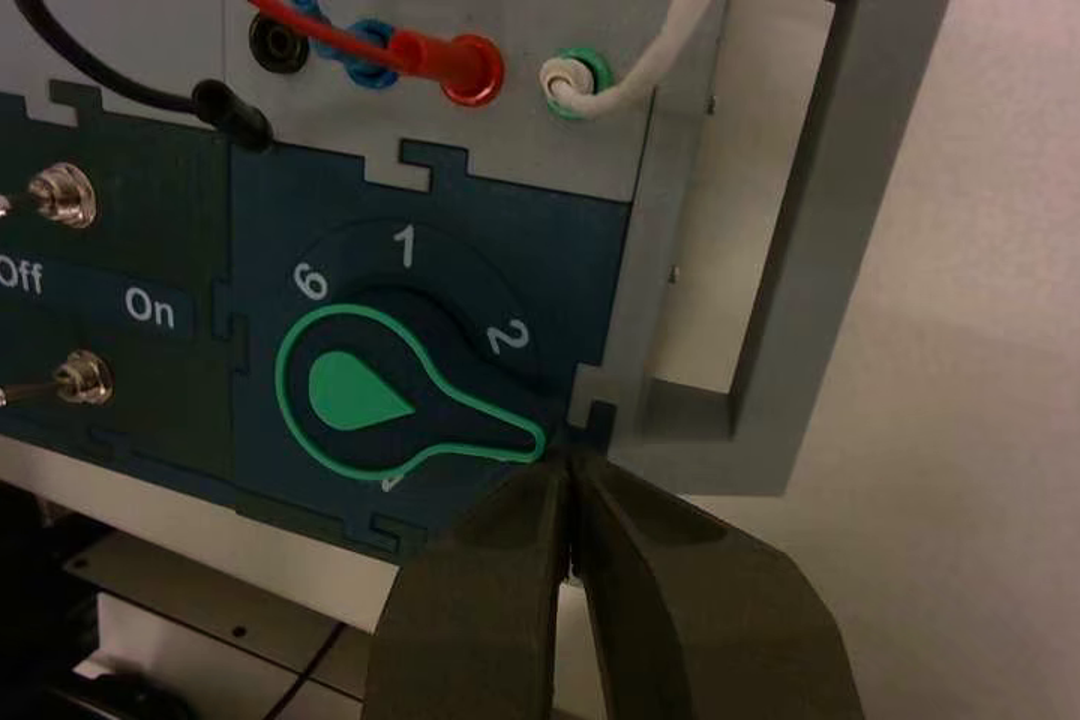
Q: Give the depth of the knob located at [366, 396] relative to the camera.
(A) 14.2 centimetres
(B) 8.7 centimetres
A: A
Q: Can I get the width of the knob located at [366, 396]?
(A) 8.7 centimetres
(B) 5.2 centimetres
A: B
